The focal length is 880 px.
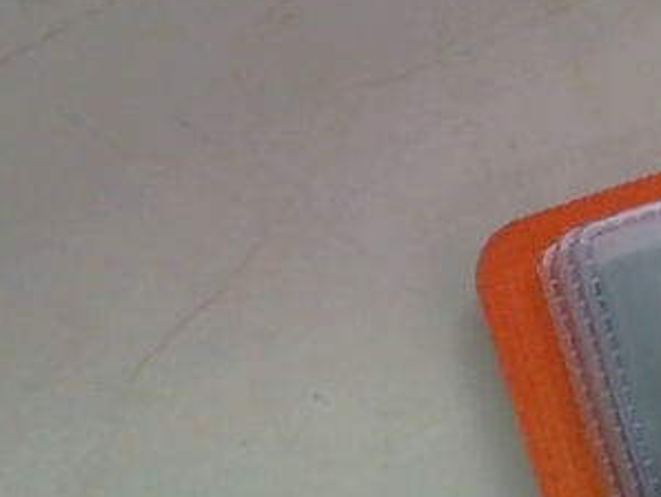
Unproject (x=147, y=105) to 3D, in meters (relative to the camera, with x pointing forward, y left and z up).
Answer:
(0.126, 0.026, 0.020)

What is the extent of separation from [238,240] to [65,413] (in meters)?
0.034

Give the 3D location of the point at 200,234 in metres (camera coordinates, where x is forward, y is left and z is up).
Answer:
(0.123, 0.018, 0.002)

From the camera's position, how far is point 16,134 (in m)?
0.128

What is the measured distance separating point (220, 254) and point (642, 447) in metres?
0.063

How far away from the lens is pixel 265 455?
12.0 centimetres

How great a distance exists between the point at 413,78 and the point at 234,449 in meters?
0.057

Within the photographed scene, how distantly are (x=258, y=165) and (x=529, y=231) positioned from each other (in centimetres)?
3.8

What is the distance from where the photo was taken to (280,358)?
0.120 m

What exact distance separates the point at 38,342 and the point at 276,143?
43mm

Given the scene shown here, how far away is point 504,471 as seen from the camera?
11.5 cm

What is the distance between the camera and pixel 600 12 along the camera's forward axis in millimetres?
118

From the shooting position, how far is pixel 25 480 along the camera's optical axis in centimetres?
12.4

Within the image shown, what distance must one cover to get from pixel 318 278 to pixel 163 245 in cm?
2.2

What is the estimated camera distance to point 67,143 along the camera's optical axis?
12.7 cm

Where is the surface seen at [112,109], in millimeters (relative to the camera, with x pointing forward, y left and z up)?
(126, 31, 20)

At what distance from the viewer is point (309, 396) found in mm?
120

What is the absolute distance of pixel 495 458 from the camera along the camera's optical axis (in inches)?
4.54
